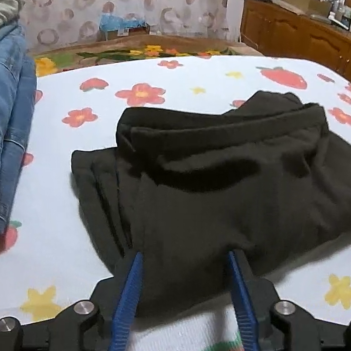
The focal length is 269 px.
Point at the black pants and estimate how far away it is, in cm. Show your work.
Pixel: (226, 187)
Opposite edges: (193, 113), (267, 273)
Size in the image = √((267 − 193)² + (273 − 113)²) = 176 px
Actual size ≈ 10.0 cm
Depth = focal length × actual size ÷ size in the image = 269 × 10.0 ÷ 176 = 15.3 cm
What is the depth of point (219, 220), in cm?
13.5
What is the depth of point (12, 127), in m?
0.183
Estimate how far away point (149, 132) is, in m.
0.151
